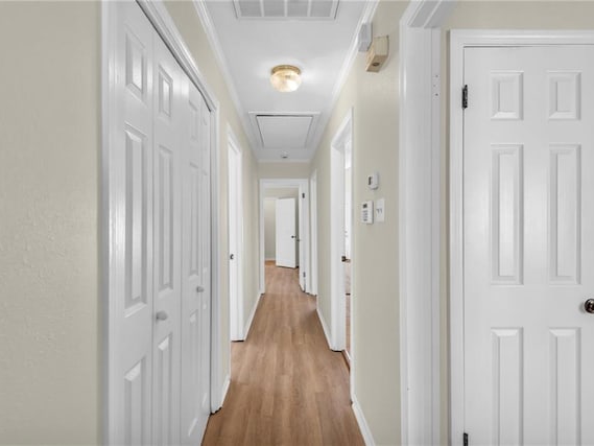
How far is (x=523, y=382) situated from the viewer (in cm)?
134

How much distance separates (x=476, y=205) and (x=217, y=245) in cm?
147

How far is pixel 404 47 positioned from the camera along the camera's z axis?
124cm

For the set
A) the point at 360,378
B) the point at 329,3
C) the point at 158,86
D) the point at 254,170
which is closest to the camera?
the point at 158,86

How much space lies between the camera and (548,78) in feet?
4.37

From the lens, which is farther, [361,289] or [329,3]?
[361,289]

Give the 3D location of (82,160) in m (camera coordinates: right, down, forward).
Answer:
(-0.51, -0.15, 0.73)

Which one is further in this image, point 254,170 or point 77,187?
point 254,170

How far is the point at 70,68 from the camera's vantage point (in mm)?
689

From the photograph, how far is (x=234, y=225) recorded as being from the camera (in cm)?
328

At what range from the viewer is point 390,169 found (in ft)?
4.67

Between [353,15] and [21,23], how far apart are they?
66.3 inches

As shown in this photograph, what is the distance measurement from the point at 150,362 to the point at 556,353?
1.65 metres

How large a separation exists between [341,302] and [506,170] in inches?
83.7

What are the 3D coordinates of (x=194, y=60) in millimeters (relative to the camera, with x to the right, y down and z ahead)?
(-523, -831, 1582)

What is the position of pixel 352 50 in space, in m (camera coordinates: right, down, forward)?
(0.37, -1.16, 2.12)

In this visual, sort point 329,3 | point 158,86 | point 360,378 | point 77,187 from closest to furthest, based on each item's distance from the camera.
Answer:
1. point 77,187
2. point 158,86
3. point 329,3
4. point 360,378

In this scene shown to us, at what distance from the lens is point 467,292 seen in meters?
1.30

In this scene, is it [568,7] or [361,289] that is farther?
[361,289]

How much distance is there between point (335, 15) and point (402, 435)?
6.93 ft

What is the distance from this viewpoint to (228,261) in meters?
2.55

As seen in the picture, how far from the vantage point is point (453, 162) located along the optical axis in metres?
1.27

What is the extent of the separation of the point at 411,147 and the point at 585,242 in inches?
34.0
